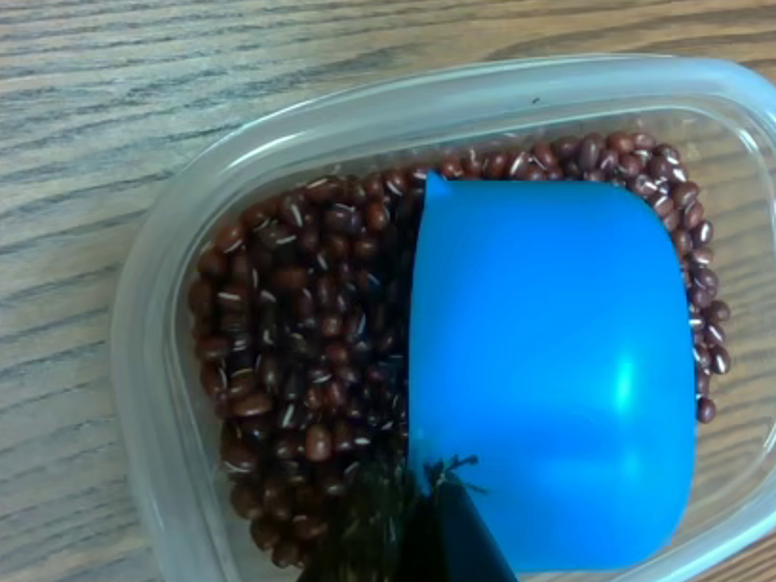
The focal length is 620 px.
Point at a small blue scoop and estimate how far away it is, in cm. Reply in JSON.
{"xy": [552, 358], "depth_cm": 10.6}
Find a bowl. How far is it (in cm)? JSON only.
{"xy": [700, 101], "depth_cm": 14.2}
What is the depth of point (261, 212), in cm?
12.9
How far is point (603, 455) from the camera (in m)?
0.104
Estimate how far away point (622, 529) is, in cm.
10.7
